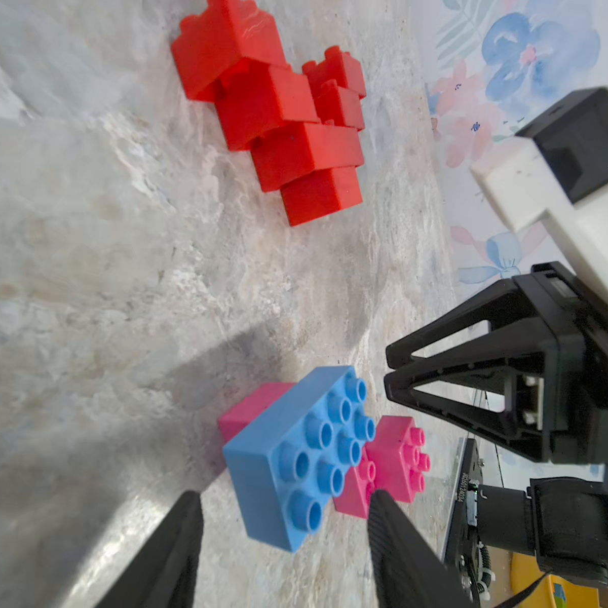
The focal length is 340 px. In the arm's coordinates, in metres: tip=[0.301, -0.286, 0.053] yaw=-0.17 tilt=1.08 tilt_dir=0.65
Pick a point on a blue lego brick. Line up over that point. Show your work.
Blue lego brick: at (298, 459)
Where the gripper would land: (287, 502)
Gap right in the image ≈ 0.003 m
Gap up in the image ≈ 0.011 m
Image right, in the arm's axes = (cos(yaw), sin(yaw)) = (cos(-0.17), sin(-0.17)) = (0.986, -0.169)
Image up, in the arm's axes = (-sin(yaw), cos(yaw)) = (0.169, 0.986)
Move = gap right × image right + gap up × image up = 0.003 × (0.986, -0.169) + 0.011 × (0.169, 0.986) = (0.005, 0.010) m
New position = tip + move = (0.301, -0.286) + (0.005, 0.010) = (0.306, -0.276) m
Length of the move = √(0.005² + 0.010²) = 0.011 m
Already lined up (within 0.02 m)? 0.011 < 0.02, so yes
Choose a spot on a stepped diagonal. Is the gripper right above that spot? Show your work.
Stepped diagonal: at (280, 121)
Where the gripper would land: (287, 502)
Gap right in the image ≈ 0.007 m, ignoring height (the point only appears left of the landing spot because of the viewpoint)
Gap up in the image ≈ 0.126 m
Image right, in the arm's axes = (cos(yaw), sin(yaw)) = (cos(-0.17), sin(-0.17)) = (0.986, -0.169)
Image up, in the arm's axes = (-sin(yaw), cos(yaw)) = (0.169, 0.986)
Move = gap right × image right + gap up × image up = 0.007 × (0.986, -0.169) + 0.126 × (0.169, 0.986) = (0.028, 0.123) m
New position = tip + move = (0.301, -0.286) + (0.028, 0.123) = (0.329, -0.163) m
Length of the move = √(0.028² + 0.123²) = 0.126 m
Lined up (within 0.02 m)? 0.126 ≥ 0.02, so no
